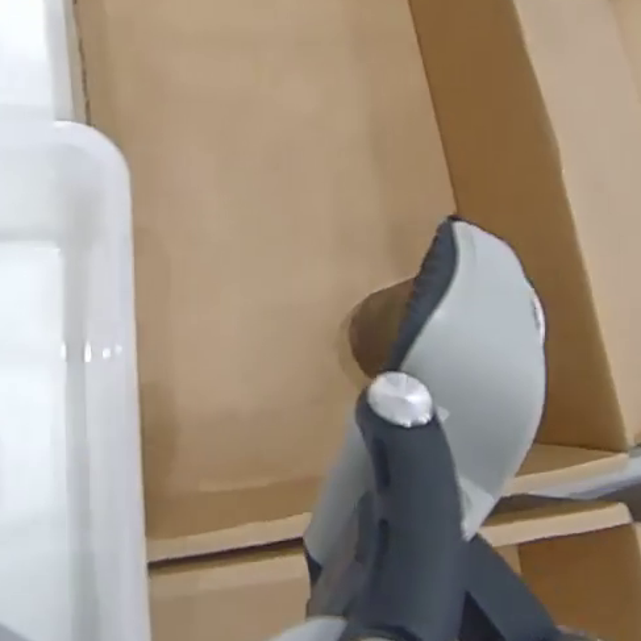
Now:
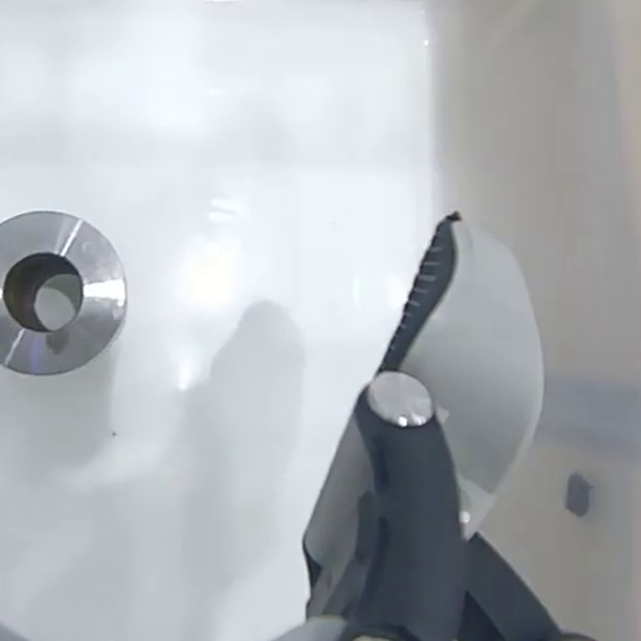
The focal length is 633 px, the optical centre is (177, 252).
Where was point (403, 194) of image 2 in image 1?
[41, 384]
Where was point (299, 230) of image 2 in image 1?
out of view
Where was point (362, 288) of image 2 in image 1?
[9, 459]
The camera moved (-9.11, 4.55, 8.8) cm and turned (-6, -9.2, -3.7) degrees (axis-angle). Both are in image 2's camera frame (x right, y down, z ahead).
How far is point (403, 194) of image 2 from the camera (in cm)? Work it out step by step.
Same point in image 1: (41, 384)
Lens distortion: small
Corrected for the turn = (41, 384) rotated by (6, 9.2, 3.7) degrees = (140, 308)
Parallax in x = 140 - 403 = -263 px
Pixels from centre = 140 - 177 = -37 px
Depth = (focal length × move right - pixels from centre × move ahead) / parallax = (633 × (-9.11) - (-37) × 8.8) / (-263) = (-5766.63 - (-325.6)) / (-263) = -5441.03 / (-263) = 20.7 cm
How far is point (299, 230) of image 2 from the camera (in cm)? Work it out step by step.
Same point in image 1: out of view, so can't triangulate
Depth ≈ 20.3 cm
